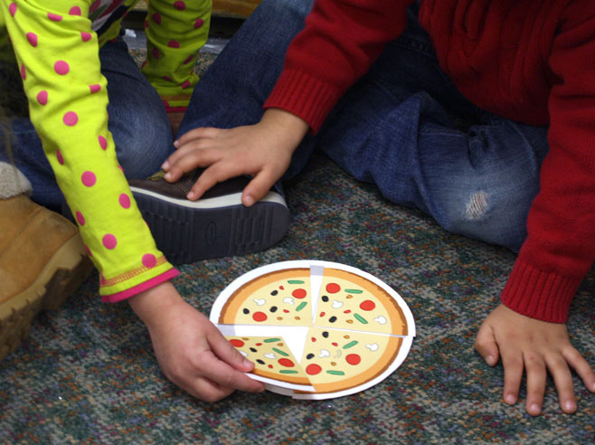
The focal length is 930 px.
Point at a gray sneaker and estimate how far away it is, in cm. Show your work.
Pixel: (209, 219)
Edge pixels: (140, 210), (287, 228)
Span in pixels = √((287 − 140)² + (228 − 210)²) = 148 px
Actual span ≈ 15.9 cm
Depth = focal length × actual span ÷ span in pixels = 930 × 15.9 ÷ 148 = 99.9 cm
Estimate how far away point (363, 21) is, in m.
1.084
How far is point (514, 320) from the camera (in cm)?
93.7
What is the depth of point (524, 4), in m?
0.963
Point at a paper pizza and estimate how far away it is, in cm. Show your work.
Pixel: (316, 327)
Edge pixels: (211, 313), (411, 342)
Span in pixels = √((411 − 211)² + (342 − 313)²) = 202 px
Actual span ≈ 20.8 cm
Depth = focal length × actual span ÷ span in pixels = 930 × 20.8 ÷ 202 = 95.8 cm
